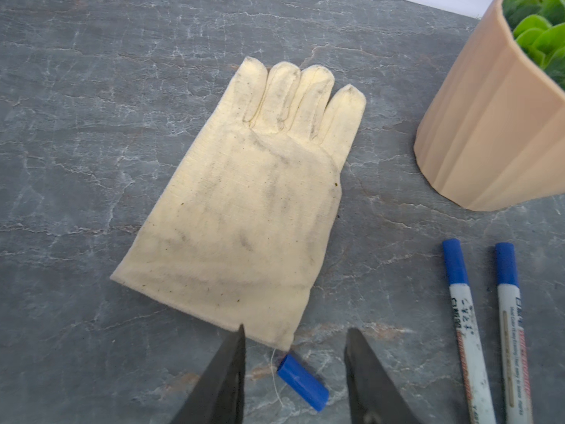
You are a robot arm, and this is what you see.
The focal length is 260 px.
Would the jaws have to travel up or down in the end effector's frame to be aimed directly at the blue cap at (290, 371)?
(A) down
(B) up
A
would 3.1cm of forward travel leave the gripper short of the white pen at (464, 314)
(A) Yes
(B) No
A
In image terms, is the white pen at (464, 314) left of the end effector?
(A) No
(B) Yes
A
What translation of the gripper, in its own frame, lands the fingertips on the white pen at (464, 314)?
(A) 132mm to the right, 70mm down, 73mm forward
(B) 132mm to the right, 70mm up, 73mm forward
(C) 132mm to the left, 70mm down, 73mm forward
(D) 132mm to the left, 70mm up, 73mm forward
A
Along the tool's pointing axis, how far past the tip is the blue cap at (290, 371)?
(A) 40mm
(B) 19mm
A
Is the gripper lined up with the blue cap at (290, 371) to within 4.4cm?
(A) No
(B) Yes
A
